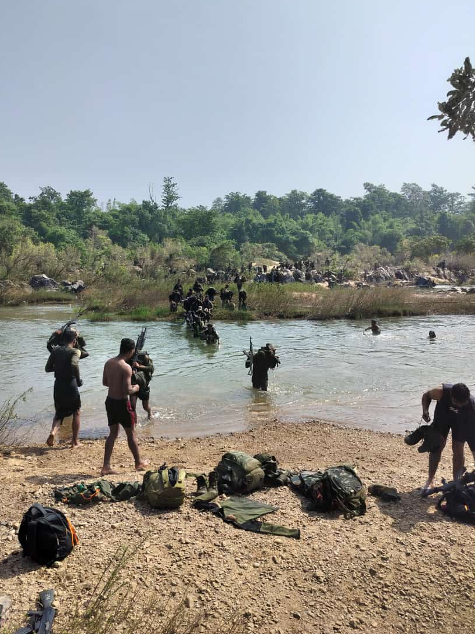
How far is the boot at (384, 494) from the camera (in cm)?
524.2
